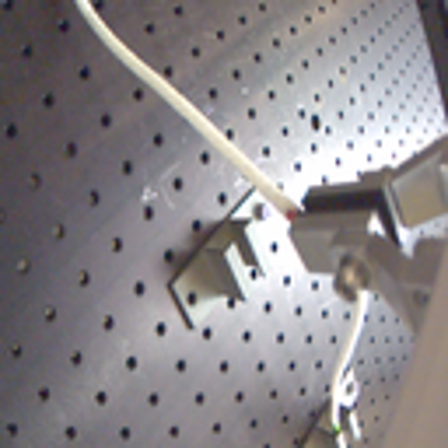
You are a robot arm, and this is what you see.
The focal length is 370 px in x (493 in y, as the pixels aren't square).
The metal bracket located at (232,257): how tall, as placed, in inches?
1.1 inches
